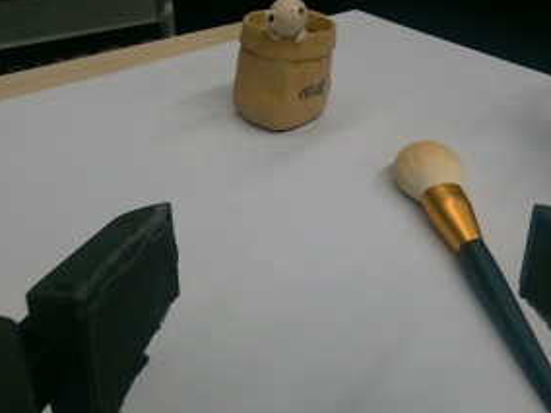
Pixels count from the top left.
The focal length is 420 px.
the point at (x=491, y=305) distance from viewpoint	21.3 cm
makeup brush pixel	(x=474, y=256)
